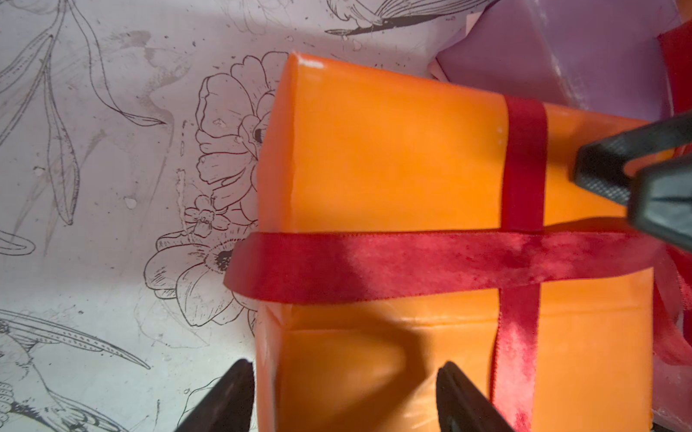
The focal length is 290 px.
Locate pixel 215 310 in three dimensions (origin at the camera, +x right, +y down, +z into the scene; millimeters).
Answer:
(-81, 55, 182)

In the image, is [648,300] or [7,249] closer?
[648,300]

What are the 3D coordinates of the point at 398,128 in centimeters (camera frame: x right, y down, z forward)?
(1.7, -2.7, 9.5)

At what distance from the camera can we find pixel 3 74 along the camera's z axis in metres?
0.15

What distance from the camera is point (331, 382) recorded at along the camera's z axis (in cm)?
9.1

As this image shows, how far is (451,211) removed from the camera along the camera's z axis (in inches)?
4.00

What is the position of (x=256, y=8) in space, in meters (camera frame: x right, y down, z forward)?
(-0.058, -0.127, 0.189)

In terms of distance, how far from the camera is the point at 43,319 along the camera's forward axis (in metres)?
0.16

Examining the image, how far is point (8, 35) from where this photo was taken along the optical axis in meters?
0.15

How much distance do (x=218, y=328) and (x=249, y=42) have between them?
0.564 feet

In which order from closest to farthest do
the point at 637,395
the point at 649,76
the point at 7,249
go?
the point at 637,395
the point at 7,249
the point at 649,76

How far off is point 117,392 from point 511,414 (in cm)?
20.2

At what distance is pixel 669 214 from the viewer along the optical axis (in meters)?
0.07

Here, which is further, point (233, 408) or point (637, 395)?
point (637, 395)

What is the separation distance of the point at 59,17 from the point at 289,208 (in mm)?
185

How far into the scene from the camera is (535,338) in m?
0.11

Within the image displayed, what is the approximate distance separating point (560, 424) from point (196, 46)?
0.848 ft

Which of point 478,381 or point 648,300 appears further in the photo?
point 648,300

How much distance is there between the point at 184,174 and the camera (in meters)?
0.18

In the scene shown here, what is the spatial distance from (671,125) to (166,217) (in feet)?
0.77

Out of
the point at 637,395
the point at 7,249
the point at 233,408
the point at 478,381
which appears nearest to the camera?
the point at 233,408

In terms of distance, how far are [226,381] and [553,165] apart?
0.438 feet

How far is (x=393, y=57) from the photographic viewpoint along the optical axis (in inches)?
8.58
